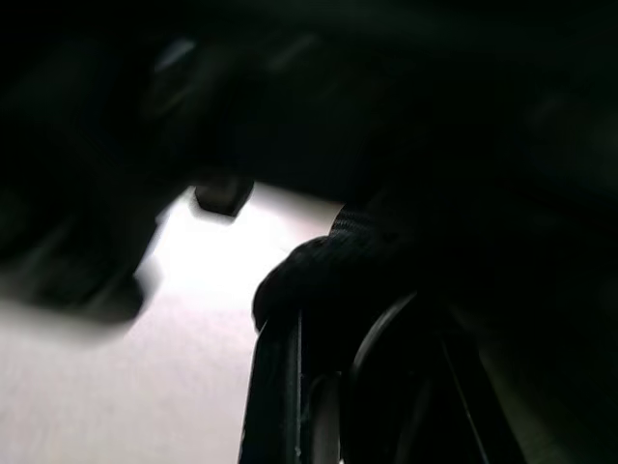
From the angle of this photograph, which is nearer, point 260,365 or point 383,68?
point 260,365

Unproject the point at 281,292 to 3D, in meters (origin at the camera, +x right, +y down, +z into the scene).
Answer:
(-0.004, 0.011, 0.070)

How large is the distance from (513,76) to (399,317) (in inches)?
2.15

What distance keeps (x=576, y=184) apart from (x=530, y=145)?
1.2cm

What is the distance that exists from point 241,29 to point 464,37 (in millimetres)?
45

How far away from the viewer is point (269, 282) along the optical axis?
0.249 ft

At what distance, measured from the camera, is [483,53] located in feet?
0.248

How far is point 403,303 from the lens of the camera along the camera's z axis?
6.5 cm

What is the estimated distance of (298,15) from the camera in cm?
7.8

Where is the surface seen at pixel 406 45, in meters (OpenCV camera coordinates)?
(0.021, -0.038, 0.078)

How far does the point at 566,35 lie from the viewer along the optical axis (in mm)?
74

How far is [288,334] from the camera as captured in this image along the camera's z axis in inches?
2.50

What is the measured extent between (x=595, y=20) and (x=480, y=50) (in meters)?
0.022

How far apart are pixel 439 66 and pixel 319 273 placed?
0.049 metres

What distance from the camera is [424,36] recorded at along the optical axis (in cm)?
7.6

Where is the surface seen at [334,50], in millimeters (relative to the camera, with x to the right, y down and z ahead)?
(6, -38, 81)

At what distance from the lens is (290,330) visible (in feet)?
0.210

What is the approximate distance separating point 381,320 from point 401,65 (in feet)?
0.172

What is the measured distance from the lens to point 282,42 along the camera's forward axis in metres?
0.081
